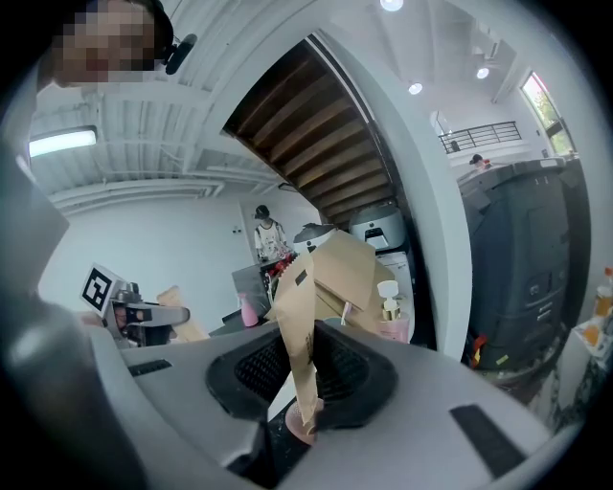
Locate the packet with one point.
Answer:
(298,315)

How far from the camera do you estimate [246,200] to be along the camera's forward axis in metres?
2.883

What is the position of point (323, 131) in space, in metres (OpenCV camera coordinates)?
(0.181, -1.312, 1.388)

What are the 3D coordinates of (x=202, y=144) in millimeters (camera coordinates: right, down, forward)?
(-1260, -1225, 1299)

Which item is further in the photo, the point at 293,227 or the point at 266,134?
the point at 293,227

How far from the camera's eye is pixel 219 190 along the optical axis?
223.3 cm

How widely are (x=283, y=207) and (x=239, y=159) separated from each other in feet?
5.551

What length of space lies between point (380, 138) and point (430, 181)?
184.7 cm

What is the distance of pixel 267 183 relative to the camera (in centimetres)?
274.5

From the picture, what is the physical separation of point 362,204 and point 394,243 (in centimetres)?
129.9

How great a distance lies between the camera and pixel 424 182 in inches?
18.97

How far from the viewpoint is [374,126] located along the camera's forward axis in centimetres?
156.3

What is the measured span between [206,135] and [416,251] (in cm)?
290.1

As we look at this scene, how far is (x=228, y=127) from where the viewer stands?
1.326 metres

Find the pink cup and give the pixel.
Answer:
(294, 423)

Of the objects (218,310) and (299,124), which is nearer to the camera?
(299,124)

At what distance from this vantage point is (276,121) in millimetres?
1277

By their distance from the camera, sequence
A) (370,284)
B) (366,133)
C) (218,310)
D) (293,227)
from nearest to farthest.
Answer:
(370,284) < (366,133) < (218,310) < (293,227)

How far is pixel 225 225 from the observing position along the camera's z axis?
248.7 centimetres
